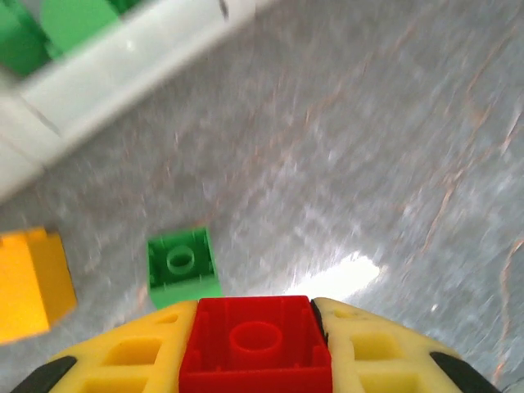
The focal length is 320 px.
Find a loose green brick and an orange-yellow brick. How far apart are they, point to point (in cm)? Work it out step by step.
Loose green brick: at (182, 267), depth ≈ 15.5 cm
Orange-yellow brick: at (29, 282), depth ≈ 13.2 cm
Offset in the image plane ≈ 5.9 cm
Depth offset = 15.5 − 13.2 = 2.3 cm
Distance = √(offset in the image plane² + depth offset²) = √(5.9² + 2.3²) = 6.3 cm
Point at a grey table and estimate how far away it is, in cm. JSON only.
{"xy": [368, 164], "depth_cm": 19.3}
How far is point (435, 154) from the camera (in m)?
0.201
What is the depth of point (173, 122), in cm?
17.3
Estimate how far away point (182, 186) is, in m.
0.174
